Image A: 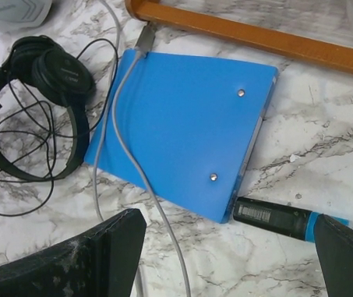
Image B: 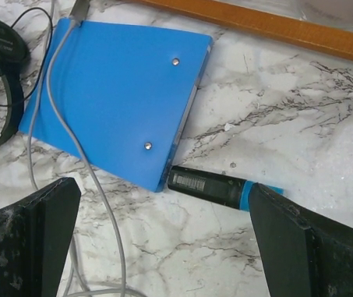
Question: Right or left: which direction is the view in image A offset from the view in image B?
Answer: left

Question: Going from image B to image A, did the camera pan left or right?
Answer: left

